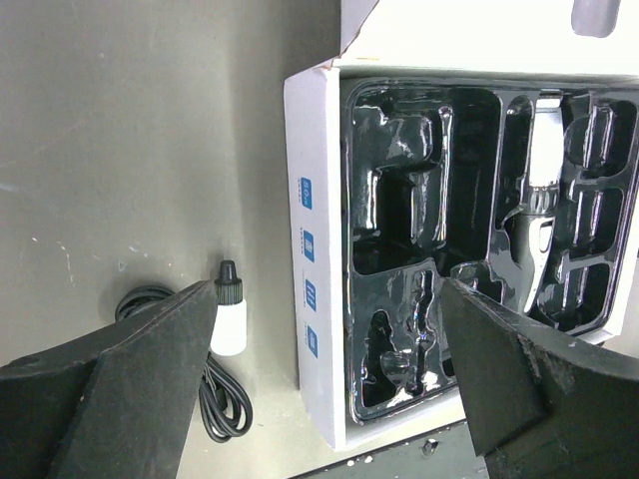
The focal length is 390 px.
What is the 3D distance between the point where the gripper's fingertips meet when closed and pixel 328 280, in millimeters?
44

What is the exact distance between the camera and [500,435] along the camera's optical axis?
3.82 inches

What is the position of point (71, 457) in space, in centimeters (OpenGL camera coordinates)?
(-4.6, -3.9, -7.0)

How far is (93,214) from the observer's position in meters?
0.191

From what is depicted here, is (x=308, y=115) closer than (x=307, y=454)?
Yes

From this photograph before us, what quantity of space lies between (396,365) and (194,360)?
0.472 feet

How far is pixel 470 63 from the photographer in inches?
7.49

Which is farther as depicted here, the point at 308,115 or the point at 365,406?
the point at 365,406

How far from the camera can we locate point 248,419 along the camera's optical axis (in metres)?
0.237

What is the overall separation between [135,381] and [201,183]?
5.49 inches

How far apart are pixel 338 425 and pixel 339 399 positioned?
0.055 feet

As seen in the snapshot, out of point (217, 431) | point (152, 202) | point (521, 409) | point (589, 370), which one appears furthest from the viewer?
point (217, 431)

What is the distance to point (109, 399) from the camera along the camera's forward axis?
78 millimetres

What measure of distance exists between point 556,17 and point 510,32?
0.035 meters

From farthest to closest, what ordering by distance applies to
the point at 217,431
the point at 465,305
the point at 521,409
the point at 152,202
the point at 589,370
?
the point at 217,431
the point at 152,202
the point at 465,305
the point at 521,409
the point at 589,370

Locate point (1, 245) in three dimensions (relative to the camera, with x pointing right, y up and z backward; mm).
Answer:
(-150, -3, -178)

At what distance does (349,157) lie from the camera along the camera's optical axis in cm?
18.8

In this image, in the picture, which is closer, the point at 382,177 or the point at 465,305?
the point at 465,305

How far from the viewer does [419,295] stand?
0.751 feet

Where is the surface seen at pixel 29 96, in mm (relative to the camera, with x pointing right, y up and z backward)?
(-130, 63, -169)

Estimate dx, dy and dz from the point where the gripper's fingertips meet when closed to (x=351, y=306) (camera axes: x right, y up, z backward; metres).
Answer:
(0.013, -0.016, -0.058)

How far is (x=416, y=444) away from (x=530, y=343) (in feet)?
1.001

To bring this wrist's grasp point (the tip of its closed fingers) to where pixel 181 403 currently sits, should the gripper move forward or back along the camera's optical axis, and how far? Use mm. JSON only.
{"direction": "back", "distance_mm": 35}

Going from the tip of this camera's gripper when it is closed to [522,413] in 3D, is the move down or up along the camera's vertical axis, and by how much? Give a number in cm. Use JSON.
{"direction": "down", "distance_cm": 1.9}

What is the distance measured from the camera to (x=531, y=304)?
291 mm

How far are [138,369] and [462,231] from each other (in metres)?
0.219

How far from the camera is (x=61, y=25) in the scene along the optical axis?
0.551 ft
